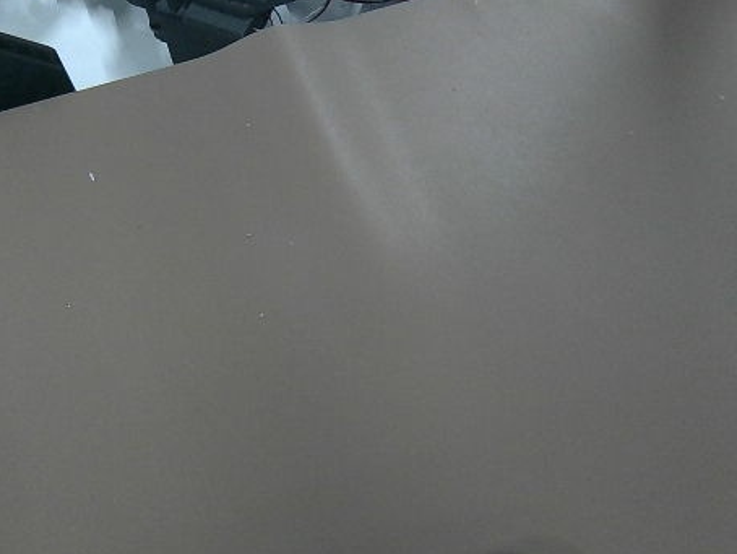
i need the depth for the spot at pixel (659, 405)
Give it in cm.
Answer: 45.7 cm
Say whether the spot at pixel (695, 293) sits closer to the lens than the spot at pixel (75, 41) does. (Y/N)
Answer: Y
Between the spot at pixel (127, 467) and the spot at pixel (604, 57), which is at greater depth?
Answer: the spot at pixel (604, 57)
Between the spot at pixel (604, 57) and the spot at pixel (695, 293), what's the distance? Give it in cm.
Answer: 18.5 cm
How far from the spot at pixel (659, 405) is the spot at pixel (127, 467)? Give it in cm.
Answer: 31.3 cm
I want to know how far the spot at pixel (435, 121) is from the camera. Give it in cm.
Answer: 53.2 cm
How far does the spot at pixel (249, 337) lie from the point of view of this shot? Give it in cm.
Answer: 46.4 cm
